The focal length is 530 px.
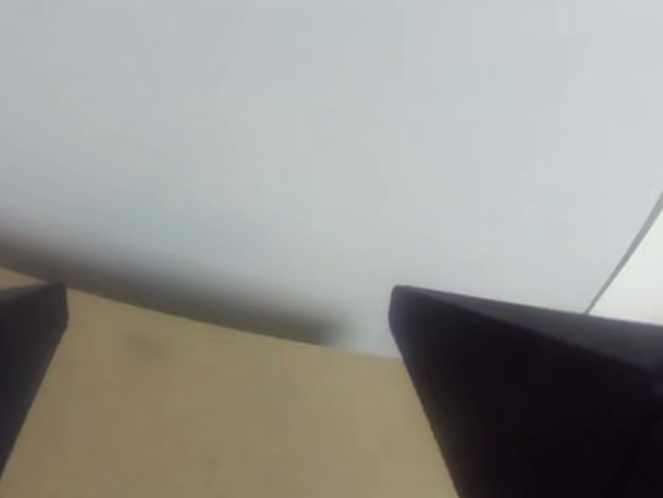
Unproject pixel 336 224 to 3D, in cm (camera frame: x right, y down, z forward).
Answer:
(0.5, -2.5, 53.3)

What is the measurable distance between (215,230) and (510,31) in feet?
1.13

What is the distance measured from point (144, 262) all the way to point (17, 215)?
14.0 cm

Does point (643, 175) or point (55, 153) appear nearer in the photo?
point (55, 153)

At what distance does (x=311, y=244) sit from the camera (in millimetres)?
543

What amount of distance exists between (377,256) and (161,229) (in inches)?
9.02

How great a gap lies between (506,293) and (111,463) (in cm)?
51.5

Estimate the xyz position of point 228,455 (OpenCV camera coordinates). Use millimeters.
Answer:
(-65, 146, 344)

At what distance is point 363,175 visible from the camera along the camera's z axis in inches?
19.82

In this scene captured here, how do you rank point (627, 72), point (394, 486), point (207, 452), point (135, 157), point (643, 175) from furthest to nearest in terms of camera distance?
point (643, 175)
point (627, 72)
point (135, 157)
point (394, 486)
point (207, 452)

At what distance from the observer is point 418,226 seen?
1.824ft

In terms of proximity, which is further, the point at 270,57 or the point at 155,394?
the point at 270,57

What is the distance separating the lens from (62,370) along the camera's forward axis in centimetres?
33.0

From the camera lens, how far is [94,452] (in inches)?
11.62

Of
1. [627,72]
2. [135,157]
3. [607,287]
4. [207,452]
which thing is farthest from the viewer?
[607,287]

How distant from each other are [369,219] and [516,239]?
19.4 centimetres

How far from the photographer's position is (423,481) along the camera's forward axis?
1.295 feet

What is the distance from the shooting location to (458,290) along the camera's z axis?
0.63 m

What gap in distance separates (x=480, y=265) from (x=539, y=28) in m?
0.28

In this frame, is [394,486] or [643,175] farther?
[643,175]

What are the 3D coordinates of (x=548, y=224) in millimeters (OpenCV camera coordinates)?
(264, -21, 599)

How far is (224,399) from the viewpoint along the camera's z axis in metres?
0.38

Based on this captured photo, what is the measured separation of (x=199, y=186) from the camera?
0.47 metres
